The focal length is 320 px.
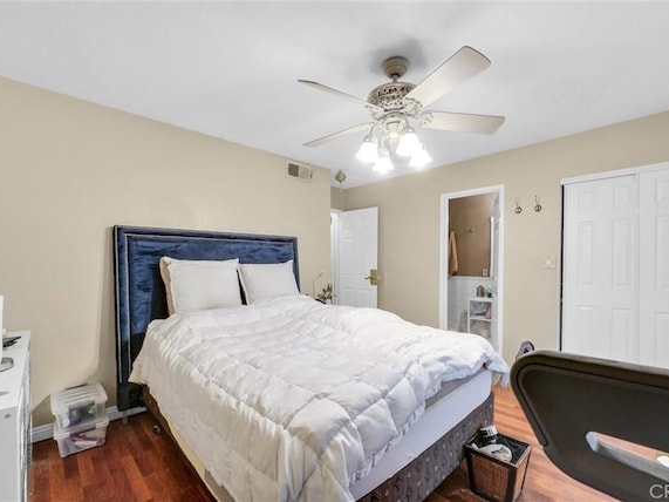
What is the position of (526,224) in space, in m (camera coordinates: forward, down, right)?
(3.14, -0.26, 1.93)

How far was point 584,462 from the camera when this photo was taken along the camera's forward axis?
54cm

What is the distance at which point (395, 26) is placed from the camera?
62.7 inches

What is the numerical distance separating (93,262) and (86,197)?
48cm

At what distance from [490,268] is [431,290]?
3.81 feet

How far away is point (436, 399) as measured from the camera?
5.07 ft

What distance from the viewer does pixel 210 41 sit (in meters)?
1.77

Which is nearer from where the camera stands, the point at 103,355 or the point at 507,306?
the point at 103,355

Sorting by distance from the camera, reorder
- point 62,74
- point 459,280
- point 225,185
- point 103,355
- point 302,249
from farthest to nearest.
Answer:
point 459,280 → point 302,249 → point 225,185 → point 103,355 → point 62,74

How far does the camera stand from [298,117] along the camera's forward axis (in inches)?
105

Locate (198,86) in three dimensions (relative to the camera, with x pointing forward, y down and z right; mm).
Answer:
(2226, -1110, -910)

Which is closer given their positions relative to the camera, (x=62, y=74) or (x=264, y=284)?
(x=62, y=74)

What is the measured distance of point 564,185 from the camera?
2.93m

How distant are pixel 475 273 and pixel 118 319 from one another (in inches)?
169

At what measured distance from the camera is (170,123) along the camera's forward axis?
112 inches

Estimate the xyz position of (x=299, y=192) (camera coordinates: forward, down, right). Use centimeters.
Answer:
(382, -68, -40)

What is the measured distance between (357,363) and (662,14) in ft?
7.17

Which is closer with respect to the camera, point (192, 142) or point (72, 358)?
point (72, 358)

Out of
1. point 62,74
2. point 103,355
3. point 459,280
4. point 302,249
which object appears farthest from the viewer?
point 459,280

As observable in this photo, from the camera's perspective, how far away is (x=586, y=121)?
8.48 ft

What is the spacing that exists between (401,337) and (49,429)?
248 cm

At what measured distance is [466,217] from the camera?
4884mm

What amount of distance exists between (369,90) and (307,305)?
171 cm
